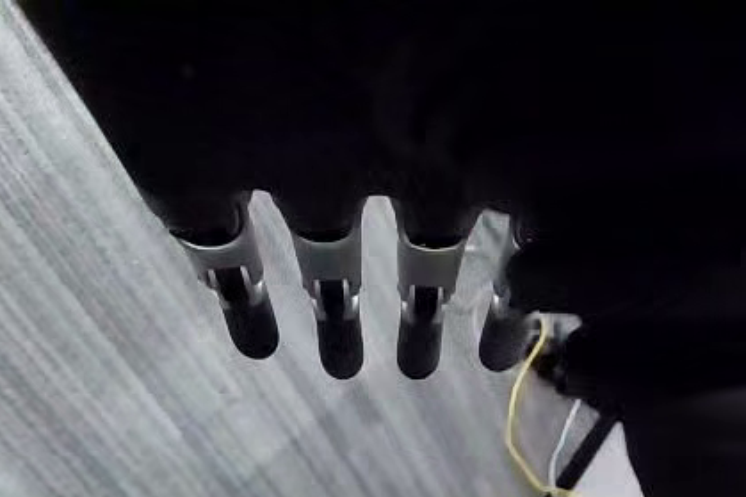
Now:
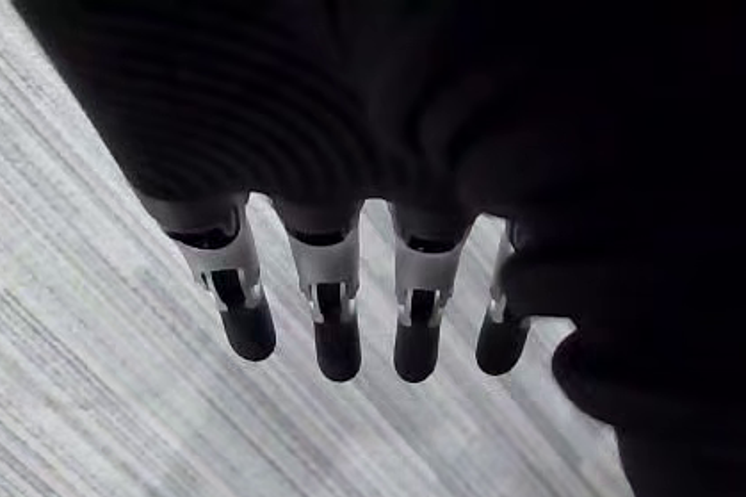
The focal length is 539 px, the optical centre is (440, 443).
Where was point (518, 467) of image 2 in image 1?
[285, 435]
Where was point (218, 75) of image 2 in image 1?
on the gripper
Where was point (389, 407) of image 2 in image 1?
[128, 344]
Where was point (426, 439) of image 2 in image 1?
[173, 390]
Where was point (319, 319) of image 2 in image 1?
on the gripper
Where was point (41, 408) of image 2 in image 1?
out of view
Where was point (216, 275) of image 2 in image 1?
on the gripper
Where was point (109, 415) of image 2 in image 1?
out of view
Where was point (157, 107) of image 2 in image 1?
on the gripper
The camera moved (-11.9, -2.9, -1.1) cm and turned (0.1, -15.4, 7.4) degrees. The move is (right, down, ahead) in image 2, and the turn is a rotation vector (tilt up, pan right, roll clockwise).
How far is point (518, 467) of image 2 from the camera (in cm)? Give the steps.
Same point in image 1: (285, 435)
Lens distortion: small
Corrected for the turn = (285, 435) rotated by (-0.1, 15.4, -7.4) degrees = (434, 446)
Shift in x = 434 - 518 = -84 px
Pixels from centre = 434 - 440 = -6 px
Depth = (focal length * move right - pixels from centre * move ahead) / shift = (539 * (-11.9) - (-6) * (-1.1)) / (-84) = (-6414.1 - 6.6) / (-84) = -6420.7 / (-84) = 76.4 cm
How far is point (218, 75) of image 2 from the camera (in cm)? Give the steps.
Same point in image 1: it moves with the camera, so can't triangulate
Depth by eye ~ 6.3 cm
